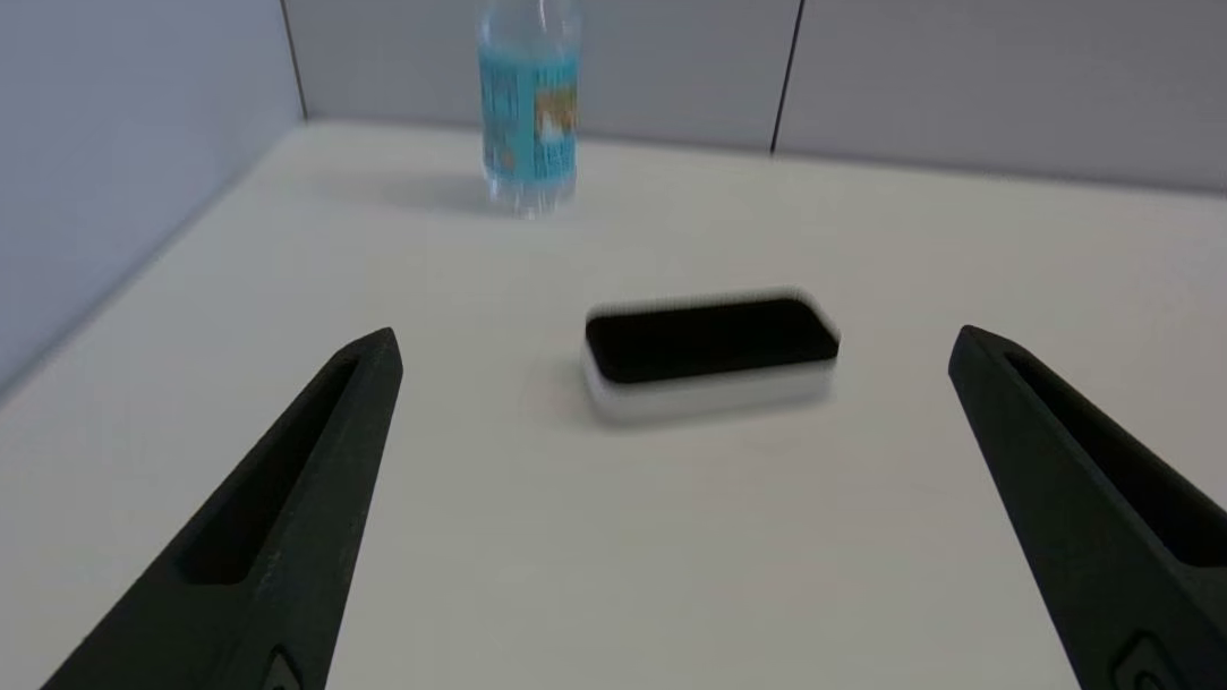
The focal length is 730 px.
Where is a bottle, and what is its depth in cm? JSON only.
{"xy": [531, 13], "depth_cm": 43.7}
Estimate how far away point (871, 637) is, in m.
0.283
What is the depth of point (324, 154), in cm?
57.9
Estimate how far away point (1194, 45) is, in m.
0.558
